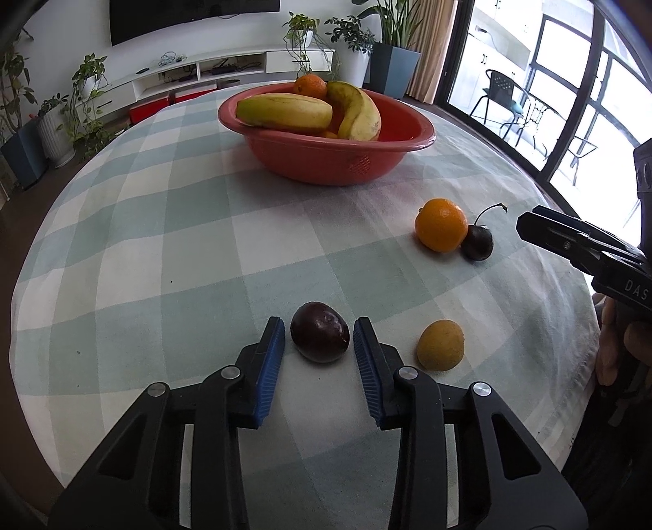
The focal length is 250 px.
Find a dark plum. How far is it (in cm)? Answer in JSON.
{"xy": [320, 332], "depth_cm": 10.6}
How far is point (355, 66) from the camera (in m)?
1.565
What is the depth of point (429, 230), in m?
0.157
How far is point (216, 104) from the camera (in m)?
0.333
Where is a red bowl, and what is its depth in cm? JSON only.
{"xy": [326, 161], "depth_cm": 16.3}
